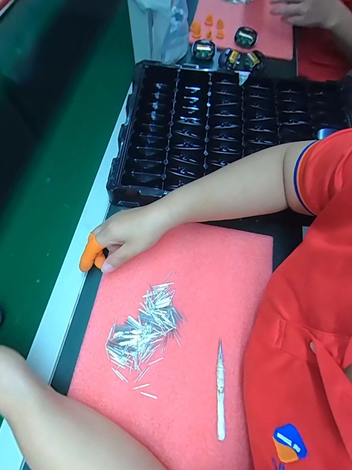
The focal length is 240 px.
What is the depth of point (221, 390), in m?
0.309
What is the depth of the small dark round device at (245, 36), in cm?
59.8
